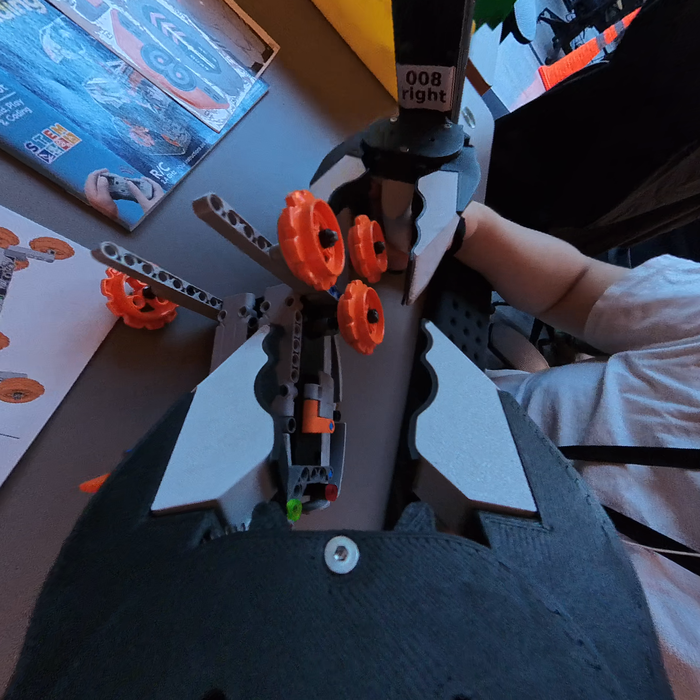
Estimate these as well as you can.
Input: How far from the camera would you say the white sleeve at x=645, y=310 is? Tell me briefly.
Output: Approximately 30.8 cm.
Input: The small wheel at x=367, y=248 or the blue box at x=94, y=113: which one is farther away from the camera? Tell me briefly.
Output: the blue box
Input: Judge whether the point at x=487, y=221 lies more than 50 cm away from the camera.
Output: No
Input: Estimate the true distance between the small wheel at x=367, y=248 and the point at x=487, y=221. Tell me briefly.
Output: They're about 23.1 cm apart.
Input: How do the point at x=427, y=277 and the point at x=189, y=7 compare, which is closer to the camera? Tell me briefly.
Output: The nearer one is the point at x=427, y=277.
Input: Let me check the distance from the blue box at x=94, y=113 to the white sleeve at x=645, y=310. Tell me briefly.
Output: 49.3 cm or so.
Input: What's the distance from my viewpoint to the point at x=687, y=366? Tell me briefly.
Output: Looks like 26.9 cm.
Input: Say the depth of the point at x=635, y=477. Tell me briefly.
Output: Roughly 25.8 cm.
